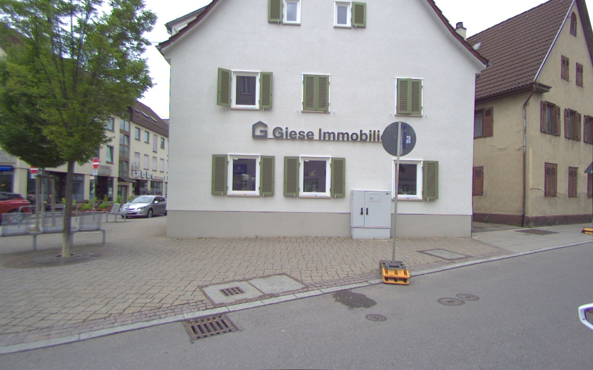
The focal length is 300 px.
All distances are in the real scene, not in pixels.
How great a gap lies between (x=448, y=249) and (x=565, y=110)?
42.5 feet

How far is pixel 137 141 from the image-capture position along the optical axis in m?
36.3

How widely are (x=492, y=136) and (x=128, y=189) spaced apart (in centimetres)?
3510

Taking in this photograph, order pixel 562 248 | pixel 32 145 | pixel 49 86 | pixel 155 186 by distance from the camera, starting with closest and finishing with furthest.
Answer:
pixel 49 86 < pixel 562 248 < pixel 32 145 < pixel 155 186

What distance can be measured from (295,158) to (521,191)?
10626mm

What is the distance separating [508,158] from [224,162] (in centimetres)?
1261

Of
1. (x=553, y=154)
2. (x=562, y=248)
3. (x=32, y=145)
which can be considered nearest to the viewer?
(x=562, y=248)

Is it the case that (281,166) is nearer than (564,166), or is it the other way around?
(281,166)

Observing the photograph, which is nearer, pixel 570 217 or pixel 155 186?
pixel 570 217

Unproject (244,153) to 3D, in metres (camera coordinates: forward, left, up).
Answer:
(9.34, 1.67, 0.99)

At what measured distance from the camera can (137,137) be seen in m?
36.4

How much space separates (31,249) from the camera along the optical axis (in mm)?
7178

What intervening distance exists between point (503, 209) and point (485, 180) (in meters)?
1.54

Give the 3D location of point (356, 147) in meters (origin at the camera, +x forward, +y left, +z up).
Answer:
(9.53, -1.81, 1.19)

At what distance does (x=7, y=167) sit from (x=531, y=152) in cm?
3089

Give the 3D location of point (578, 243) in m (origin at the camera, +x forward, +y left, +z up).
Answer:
(9.08, -8.34, -1.62)

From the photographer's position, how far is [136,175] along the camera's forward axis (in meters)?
36.1

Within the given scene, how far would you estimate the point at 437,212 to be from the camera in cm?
969

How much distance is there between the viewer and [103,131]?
6.89m

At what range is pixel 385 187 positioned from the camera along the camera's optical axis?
9.59m

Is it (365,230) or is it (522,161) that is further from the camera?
(522,161)

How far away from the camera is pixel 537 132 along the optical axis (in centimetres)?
1372

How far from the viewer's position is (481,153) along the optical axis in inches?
583
